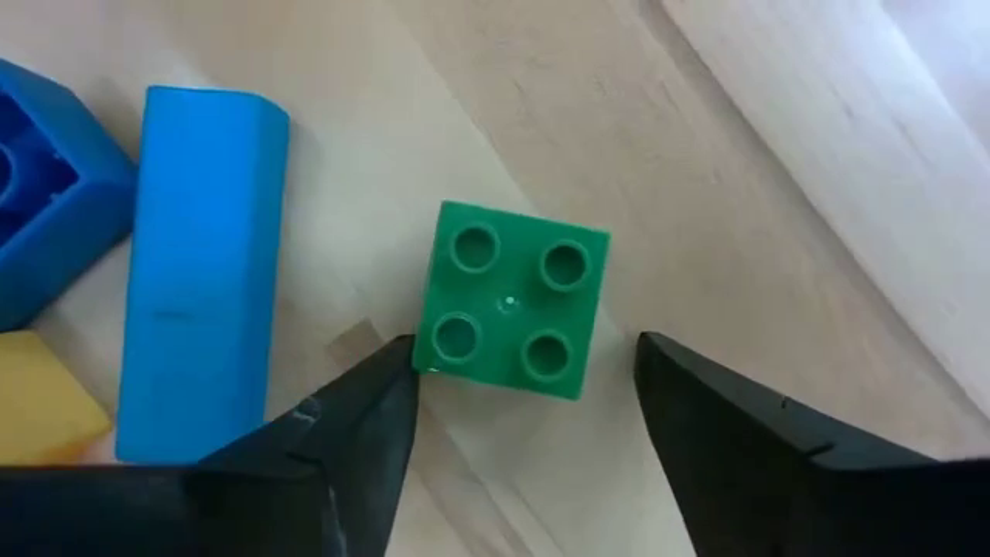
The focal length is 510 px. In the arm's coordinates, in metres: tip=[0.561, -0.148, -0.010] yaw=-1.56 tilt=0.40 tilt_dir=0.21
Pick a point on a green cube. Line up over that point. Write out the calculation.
Green cube: at (515, 299)
Spot straight below the gripper: (541, 360)
Error right in the image ~ -0.005 m
Error up in the image ~ 0.014 m
Image right, in the arm's axes = (cos(yaw), sin(yaw)) = (cos(-1.56), sin(-1.56)) = (0.011, -1.000)
Image up, in the arm's axes = (-sin(yaw), cos(yaw)) = (1.000, 0.011)
Move = error right * image right + error up * image up = -0.005 * (0.011, -1.000) + 0.014 * (1.000, 0.011) = (0.014, 0.005) m
Target = tip + move = (0.561, -0.148) + (0.014, 0.005) = (0.575, -0.143) m
Length of the move = sqrt(0.014**2 + 0.005**2) = 0.015 m
Lined up already (within 0.02 m)? 0.015 < 0.02, so yes
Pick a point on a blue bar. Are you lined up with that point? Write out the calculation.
Blue bar: at (203, 271)
Spot straight below the gripper: (541, 360)
Error right in the image ~ -0.060 m
Error up in the image ~ 0.019 m
Image right, in the arm's axes = (cos(yaw), sin(yaw)) = (cos(-1.56), sin(-1.56)) = (0.011, -1.000)
Image up, in the arm's axes = (-sin(yaw), cos(yaw)) = (1.000, 0.011)
Move = error right * image right + error up * image up = -0.060 * (0.011, -1.000) + 0.019 * (1.000, 0.011) = (0.018, 0.060) m
Target = tip + move = (0.561, -0.148) + (0.018, 0.060) = (0.579, -0.088) m
Length of the move = sqrt(0.018**2 + 0.060**2) = 0.063 m
Lined up (within 0.02 m)? 0.063 >= 0.02, so no
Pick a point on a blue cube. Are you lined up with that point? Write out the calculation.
Blue cube: at (45, 177)
Spot straight below the gripper: (541, 360)
Error right in the image ~ -0.089 m
Error up in the image ~ 0.035 m
Image right, in the arm's axes = (cos(yaw), sin(yaw)) = (cos(-1.56), sin(-1.56)) = (0.011, -1.000)
Image up, in the arm's axes = (-sin(yaw), cos(yaw)) = (1.000, 0.011)
Move = error right * image right + error up * image up = -0.089 * (0.011, -1.000) + 0.035 * (1.000, 0.011) = (0.034, 0.089) m
Target = tip + move = (0.561, -0.148) + (0.034, 0.089) = (0.595, -0.059) m
Length of the move = sqrt(0.034**2 + 0.089**2) = 0.095 m
Lined up (within 0.02 m)? 0.095 >= 0.02, so no
